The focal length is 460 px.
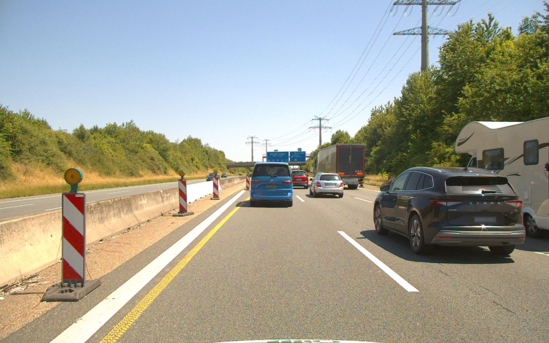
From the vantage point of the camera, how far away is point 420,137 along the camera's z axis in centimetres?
5322

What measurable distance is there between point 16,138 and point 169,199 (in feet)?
134

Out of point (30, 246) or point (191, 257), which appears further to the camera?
point (191, 257)

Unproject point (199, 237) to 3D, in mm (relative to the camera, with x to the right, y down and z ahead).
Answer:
(-1816, 1501, 10525)

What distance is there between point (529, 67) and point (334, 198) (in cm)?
1526

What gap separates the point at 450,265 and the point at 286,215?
8.90 metres

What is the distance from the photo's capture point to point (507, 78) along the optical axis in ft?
97.4

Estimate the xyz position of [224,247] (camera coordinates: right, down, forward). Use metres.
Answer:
(-1.11, 1.51, 9.30)

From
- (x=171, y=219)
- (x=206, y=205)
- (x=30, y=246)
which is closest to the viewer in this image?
(x=30, y=246)

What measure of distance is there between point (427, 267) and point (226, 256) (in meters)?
3.42

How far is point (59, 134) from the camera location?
6615cm

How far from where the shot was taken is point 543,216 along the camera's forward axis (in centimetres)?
1088

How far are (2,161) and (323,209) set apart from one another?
3730cm

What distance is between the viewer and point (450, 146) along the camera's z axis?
4023 centimetres

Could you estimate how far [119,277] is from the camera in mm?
6519

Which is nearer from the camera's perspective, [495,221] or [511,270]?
[511,270]

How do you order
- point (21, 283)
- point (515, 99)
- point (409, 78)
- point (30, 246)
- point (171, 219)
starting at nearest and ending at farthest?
point (21, 283) → point (30, 246) → point (171, 219) → point (515, 99) → point (409, 78)

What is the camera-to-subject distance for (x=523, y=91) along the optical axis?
90.4 feet

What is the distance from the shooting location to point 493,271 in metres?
7.23

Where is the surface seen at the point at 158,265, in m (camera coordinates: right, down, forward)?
(-1.95, 1.49, 7.45)

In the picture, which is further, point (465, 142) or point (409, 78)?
point (409, 78)

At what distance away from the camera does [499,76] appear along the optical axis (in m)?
31.1

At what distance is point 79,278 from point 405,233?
251 inches
